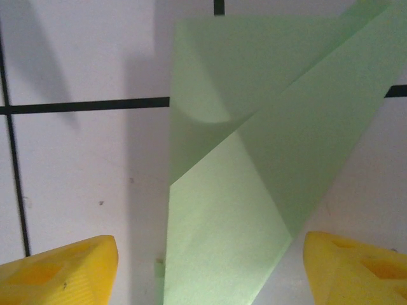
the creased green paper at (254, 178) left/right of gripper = Right.
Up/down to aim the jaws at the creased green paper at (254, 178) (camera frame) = Up.
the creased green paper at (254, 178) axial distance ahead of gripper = 1.3 cm.
